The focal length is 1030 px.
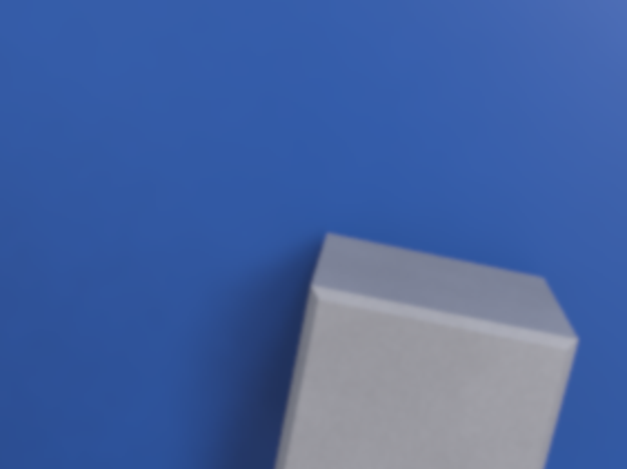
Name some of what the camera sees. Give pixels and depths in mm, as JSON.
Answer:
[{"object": "block", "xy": [421, 405], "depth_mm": 134}]

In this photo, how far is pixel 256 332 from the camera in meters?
0.171

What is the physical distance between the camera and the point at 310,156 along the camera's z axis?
0.164m

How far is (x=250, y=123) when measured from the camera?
164 mm

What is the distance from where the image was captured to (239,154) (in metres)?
0.165

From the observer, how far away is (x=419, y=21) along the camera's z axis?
159 millimetres

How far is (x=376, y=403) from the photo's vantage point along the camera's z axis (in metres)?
0.134
